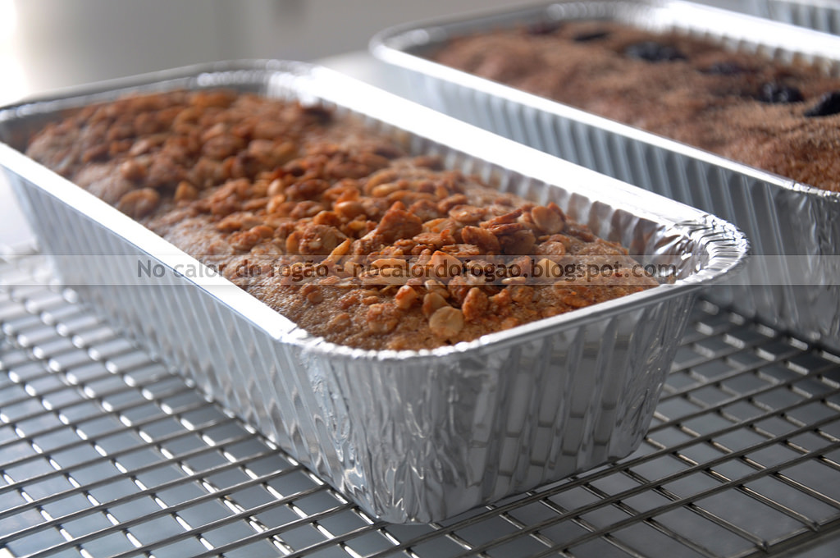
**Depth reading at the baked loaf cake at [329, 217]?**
around 31.4 cm

